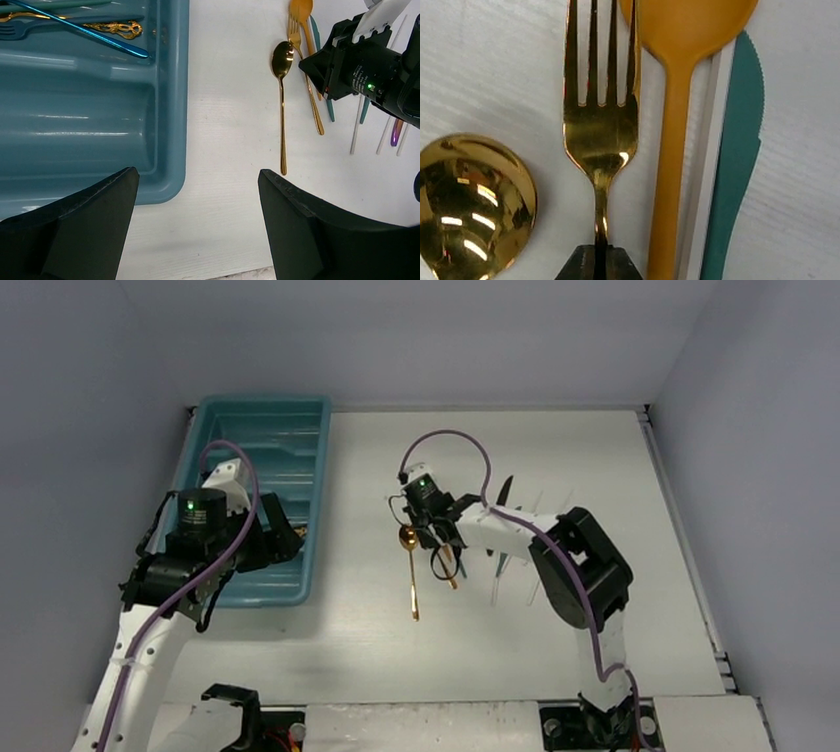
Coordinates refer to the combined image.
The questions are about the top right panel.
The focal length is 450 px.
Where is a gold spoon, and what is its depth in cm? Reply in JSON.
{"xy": [471, 202], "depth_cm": 12.2}
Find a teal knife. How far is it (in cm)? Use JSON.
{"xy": [734, 173], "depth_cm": 15.0}
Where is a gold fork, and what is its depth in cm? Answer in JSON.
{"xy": [602, 115], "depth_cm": 13.5}
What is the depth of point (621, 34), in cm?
13.6
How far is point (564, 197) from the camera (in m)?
0.15
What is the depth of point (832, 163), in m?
0.15
